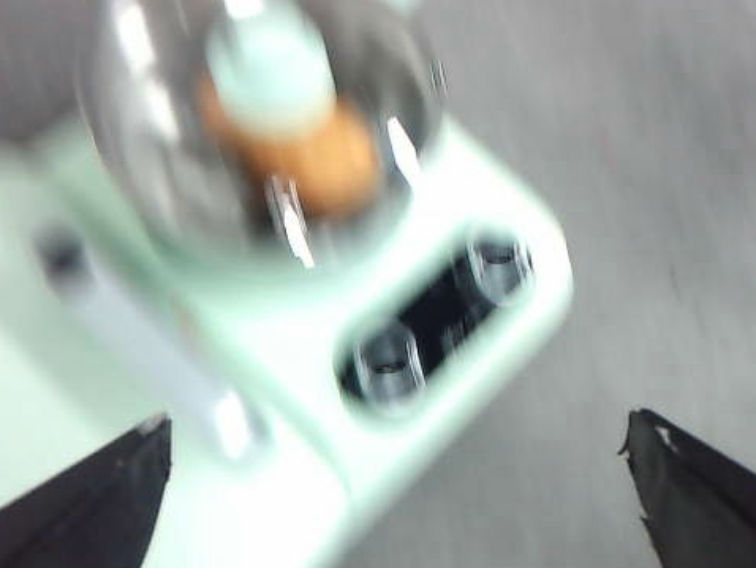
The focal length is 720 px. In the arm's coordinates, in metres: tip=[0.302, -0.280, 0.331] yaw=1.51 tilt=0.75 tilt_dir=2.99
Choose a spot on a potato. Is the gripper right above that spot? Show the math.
Potato: at (334, 162)
Where the gripper would land: (362, 517)
Offset right in the picture ≈ -0.018 m
Offset up in the picture ≈ 0.146 m
Picture right, in the arm's axes = (cos(yaw), sin(yaw)) = (cos(1.51), sin(1.51)) = (0.061, 0.998)
Picture up, in the arm's axes = (-sin(yaw), cos(yaw)) = (-0.998, 0.061)
Move = offset right × picture right + offset up × picture up = -0.018 × (0.061, 0.998) + 0.146 × (-0.998, 0.061) = (-0.147, -0.009) m
New position = tip + move = (0.302, -0.280) + (-0.147, -0.009) = (0.155, -0.289) m
Distance to move = √((-0.147)² + (-0.009)²) = 0.147 m
Lined up (within 0.02 m)? 0.147 ≥ 0.02, so no
